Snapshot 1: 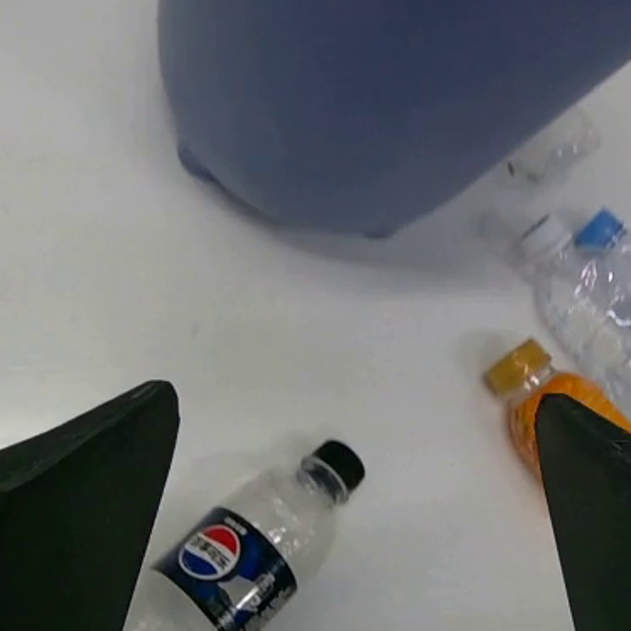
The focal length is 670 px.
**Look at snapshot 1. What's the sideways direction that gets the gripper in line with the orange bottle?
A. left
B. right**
B

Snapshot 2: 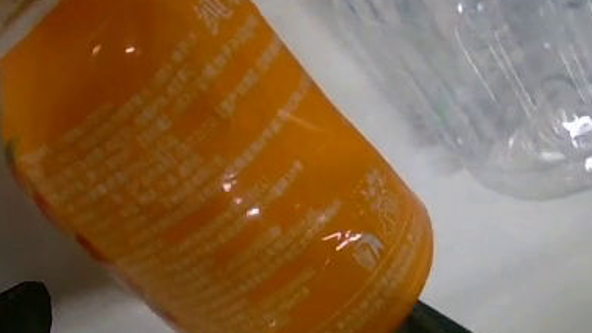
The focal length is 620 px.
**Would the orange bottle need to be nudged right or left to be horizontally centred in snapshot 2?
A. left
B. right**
B

